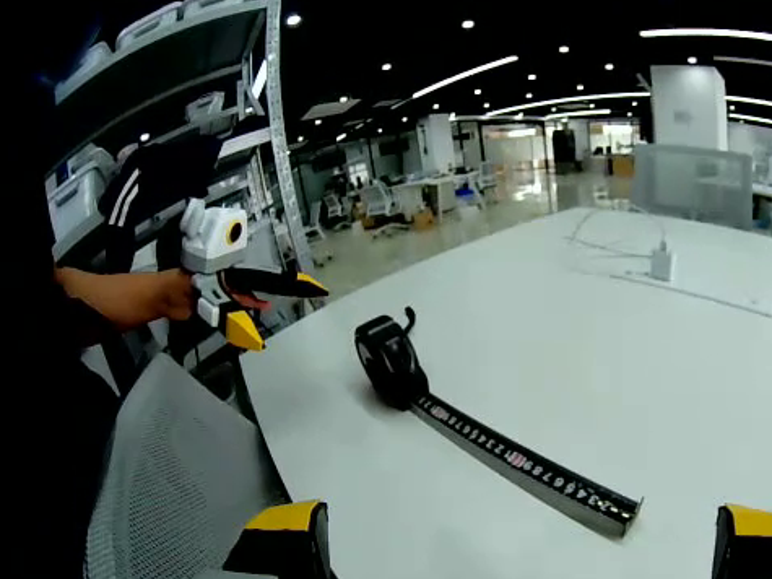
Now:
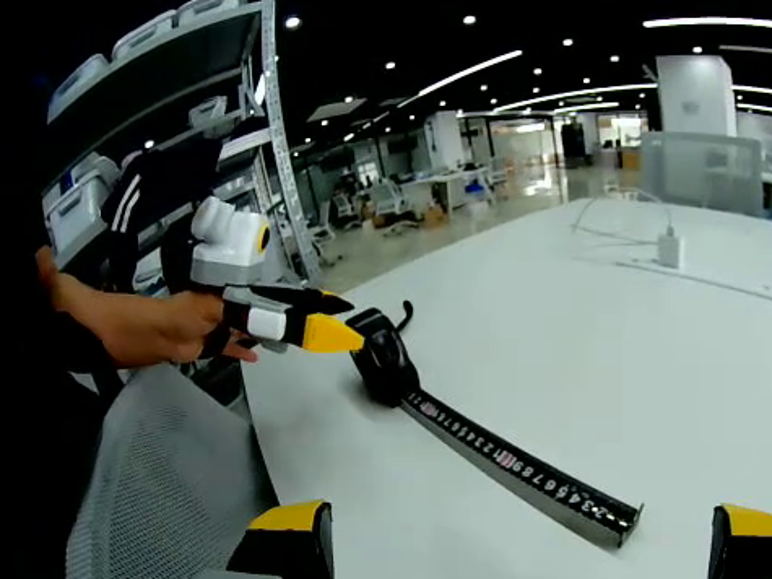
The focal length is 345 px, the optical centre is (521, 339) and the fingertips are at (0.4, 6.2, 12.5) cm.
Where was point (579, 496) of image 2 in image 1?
[585, 492]
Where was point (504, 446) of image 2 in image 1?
[515, 447]
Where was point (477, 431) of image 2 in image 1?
[487, 434]
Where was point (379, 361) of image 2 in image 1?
[392, 367]
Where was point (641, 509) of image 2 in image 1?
[641, 502]
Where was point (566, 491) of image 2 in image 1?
[573, 488]
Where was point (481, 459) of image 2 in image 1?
[493, 459]
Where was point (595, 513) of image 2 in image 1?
[600, 506]
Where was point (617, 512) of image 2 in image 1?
[620, 505]
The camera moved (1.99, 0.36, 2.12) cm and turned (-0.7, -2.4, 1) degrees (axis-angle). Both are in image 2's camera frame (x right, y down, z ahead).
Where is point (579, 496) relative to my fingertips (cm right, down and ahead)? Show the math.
Same point in image 1: (585, 492)
Lens distortion: too large to triangulate
Estimated depth ≈ 20.2 cm
Right of the camera ≈ 3.7 cm
Down from the camera ≈ 10.1 cm
From the fingertips = (right, down, depth) − fingertips = (3.7, 10.1, 20.2) − (0.4, 6.2, 12.5) = (3.3, 3.9, 7.7) cm
Between the fingers? no
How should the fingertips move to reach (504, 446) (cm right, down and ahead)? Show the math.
Same point in image 1: (515, 447)
Lens distortion: small
Corrected for the turn = (515, 447) rotated by (0.7, 2.4, -1) degrees = (531, 442)
Shift in x = 531 − 504 = 27 px
Pixels from centre = 531 − 521 = 10 px
Depth = (focal length × move right − pixels from centre × move ahead) ÷ shift = (345 × 1.99 − 10 × 2.12) ÷ 27 = (686.55 − 21.2) ÷ 27 = 665.35 ÷ 27 = 24.6 cm
Right of the camera ≈ -1.3 cm
Down from the camera ≈ 7.9 cm
From the fingertips = (right, down, depth) − fingertips = (-1.3, 7.9, 24.6) − (0.4, 6.2, 12.5) = (-1.7, 1.7, 12.1) cm
Between the fingers? no
